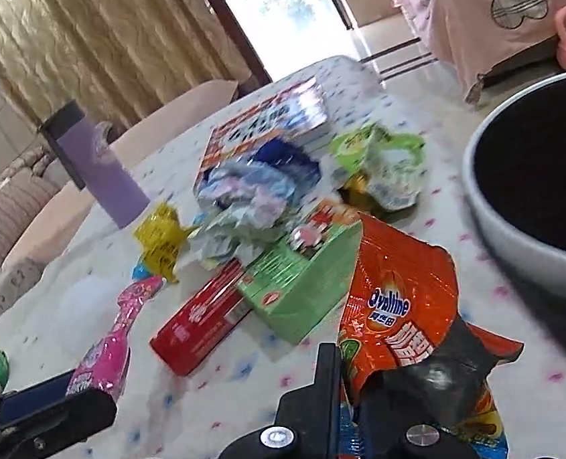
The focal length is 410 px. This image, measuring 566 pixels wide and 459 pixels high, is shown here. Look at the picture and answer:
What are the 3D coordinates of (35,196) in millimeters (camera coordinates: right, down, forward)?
(-1520, -214, 2184)

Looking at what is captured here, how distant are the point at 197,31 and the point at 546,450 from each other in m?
2.33

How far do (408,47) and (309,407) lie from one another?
247.0cm

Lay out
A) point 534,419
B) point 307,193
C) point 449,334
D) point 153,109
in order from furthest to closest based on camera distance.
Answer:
1. point 153,109
2. point 307,193
3. point 534,419
4. point 449,334

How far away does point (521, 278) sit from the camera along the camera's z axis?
17.3 centimetres

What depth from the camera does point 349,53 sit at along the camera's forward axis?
9.032 ft

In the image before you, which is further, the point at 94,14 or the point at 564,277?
the point at 94,14

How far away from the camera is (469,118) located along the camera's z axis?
1235mm

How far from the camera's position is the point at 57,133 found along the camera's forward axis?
1.584 ft

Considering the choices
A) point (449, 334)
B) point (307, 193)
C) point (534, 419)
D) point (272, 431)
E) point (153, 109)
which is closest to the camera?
point (272, 431)

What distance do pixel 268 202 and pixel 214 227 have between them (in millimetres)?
39

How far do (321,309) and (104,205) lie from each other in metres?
0.43

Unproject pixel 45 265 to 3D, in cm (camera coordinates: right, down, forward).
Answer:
(-112.6, 15.1, 170.5)

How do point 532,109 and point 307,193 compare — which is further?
point 307,193

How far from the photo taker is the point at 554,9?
989 mm

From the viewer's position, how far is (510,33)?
109.2 centimetres

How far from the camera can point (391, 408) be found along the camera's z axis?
0.09 m

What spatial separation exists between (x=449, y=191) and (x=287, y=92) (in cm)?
33.0

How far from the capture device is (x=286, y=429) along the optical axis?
80mm

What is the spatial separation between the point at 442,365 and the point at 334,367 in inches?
1.14

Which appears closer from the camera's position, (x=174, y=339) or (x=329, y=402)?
(x=329, y=402)

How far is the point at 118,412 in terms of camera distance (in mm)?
273

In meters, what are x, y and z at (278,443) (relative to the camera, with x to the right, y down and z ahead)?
(-0.002, 0.044, 0.077)
